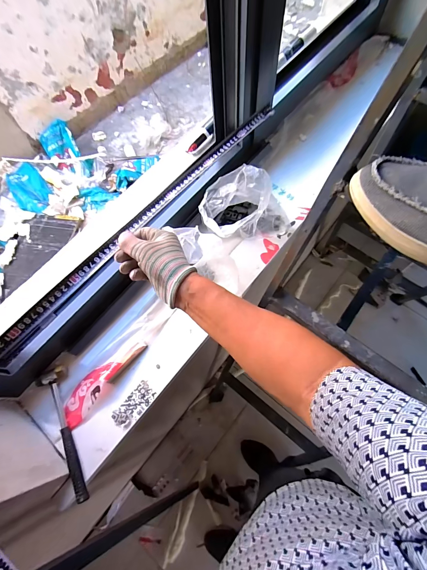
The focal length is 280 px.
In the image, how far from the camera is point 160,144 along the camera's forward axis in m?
2.074

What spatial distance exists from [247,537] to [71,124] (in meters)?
2.479

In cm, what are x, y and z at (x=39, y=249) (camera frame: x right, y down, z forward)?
(-108.9, -22.0, 177.7)

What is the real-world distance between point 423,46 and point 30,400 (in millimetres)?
788

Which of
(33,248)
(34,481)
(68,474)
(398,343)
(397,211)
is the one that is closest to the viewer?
(397,211)

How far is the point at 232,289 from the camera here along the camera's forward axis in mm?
620

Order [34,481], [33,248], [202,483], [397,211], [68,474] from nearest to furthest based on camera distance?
[397,211] → [34,481] → [68,474] → [202,483] → [33,248]

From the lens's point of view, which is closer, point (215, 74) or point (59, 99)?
point (215, 74)

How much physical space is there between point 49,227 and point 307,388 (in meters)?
1.949

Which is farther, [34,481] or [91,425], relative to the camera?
[91,425]

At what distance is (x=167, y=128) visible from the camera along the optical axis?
2065 millimetres

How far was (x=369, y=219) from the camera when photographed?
0.347 meters

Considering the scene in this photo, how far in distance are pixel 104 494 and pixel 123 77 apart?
255.2cm

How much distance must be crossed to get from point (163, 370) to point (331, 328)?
0.359 m

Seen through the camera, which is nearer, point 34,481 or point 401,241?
point 401,241

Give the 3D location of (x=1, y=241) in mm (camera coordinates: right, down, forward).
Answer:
(-1340, -274, 1800)

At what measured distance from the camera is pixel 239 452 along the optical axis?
1.233 m

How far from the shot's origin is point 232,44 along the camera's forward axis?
506 mm

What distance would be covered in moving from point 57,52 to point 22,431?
2155mm

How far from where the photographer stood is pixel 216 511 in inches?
45.38

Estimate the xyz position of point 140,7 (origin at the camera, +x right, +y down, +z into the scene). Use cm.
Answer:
(-47.5, -180.4, 184.9)

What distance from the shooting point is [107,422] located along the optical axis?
21.87 inches

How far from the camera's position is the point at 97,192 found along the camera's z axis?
1.887 m
